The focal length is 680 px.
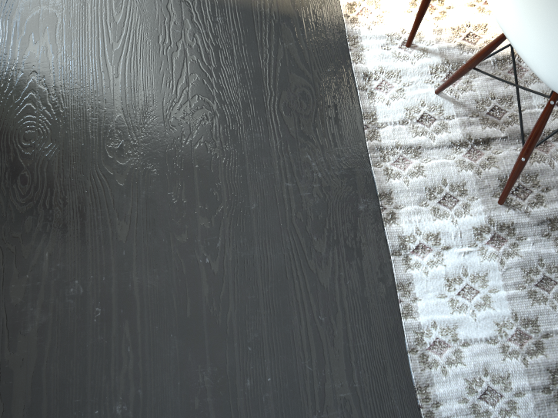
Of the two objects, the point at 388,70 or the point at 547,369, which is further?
the point at 388,70

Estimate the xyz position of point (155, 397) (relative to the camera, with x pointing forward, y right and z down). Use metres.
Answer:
(1.67, -0.31, 0.47)

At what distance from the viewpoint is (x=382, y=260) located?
5.96ft

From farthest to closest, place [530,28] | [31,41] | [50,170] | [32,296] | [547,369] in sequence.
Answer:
[31,41]
[50,170]
[32,296]
[547,369]
[530,28]

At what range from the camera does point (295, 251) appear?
1835 millimetres

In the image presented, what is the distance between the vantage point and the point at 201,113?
2.04 m

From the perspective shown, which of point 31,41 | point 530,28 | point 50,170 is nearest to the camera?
point 530,28

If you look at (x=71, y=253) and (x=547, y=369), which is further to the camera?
(x=71, y=253)

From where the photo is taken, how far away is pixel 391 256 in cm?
181

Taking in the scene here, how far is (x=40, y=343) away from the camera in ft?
5.72

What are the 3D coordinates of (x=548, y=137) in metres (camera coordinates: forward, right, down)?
(1.74, 0.67, -0.18)

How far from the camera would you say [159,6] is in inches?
87.4

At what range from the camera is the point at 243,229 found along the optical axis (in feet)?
6.12

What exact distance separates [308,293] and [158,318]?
40cm

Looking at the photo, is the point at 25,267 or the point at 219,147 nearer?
the point at 25,267

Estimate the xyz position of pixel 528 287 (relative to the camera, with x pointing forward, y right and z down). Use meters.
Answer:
(1.77, 0.64, 0.20)

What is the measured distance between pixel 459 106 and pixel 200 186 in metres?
0.79

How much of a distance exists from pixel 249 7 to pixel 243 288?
3.12ft

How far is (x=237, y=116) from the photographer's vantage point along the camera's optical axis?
2.03 m

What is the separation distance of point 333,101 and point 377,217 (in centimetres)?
40

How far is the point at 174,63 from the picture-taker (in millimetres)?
2117

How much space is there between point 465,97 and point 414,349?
775 mm

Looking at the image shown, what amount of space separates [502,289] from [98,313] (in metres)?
1.05
